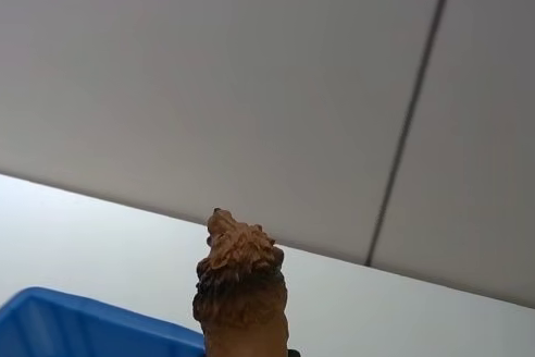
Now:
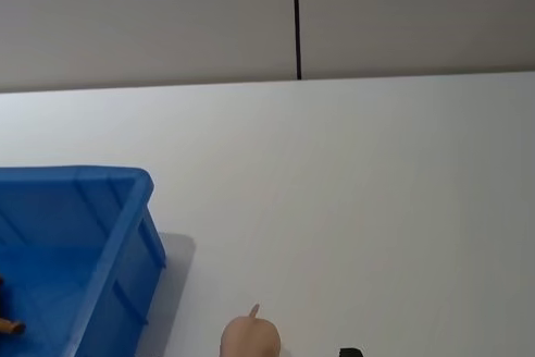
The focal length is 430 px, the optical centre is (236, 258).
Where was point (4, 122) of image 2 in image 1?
[92, 227]
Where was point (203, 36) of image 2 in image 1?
[293, 207]
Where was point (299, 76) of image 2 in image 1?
[368, 263]
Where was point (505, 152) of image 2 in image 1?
out of view
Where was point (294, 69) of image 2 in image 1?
[365, 254]
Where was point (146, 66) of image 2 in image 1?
[232, 214]
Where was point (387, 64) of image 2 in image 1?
[452, 277]
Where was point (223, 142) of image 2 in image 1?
[292, 311]
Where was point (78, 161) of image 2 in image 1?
[154, 289]
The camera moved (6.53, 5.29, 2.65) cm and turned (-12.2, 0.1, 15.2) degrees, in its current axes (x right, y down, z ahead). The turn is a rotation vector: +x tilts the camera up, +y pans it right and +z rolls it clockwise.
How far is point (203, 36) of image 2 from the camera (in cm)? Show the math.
Match in image 1: (293, 207)
Lens distortion: small
Corrected for the turn = (293, 207) rotated by (12.2, -0.1, -15.2) degrees = (267, 97)
Shift in x = 267 - 203 = 64 px
Pixels from centre = 267 - 236 = 31 px
Depth = (focal length × move right - pixels from centre × move ahead) / shift = (430 × 6.53 - 31 × 2.65) / 64 = (2807.9 - 82.15) / 64 = 2725.75 / 64 = 42.6 cm
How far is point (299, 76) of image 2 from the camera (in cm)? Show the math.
Match in image 1: (368, 263)
Lens distortion: small
Corrected for the turn = (368, 263) rotated by (12.2, -0.1, -15.2) degrees = (355, 135)
Shift in y = 135 - 76 = 59 px
Pixels from centre = 135 - 258 = -123 px
Depth = (focal length × move down - pixels from centre × move ahead) / shift = (430 × 5.29 - (-123) × 2.65) / 59 = (2274.7 - (-325.95)) / 59 = 2600.65 / 59 = 44.1 cm
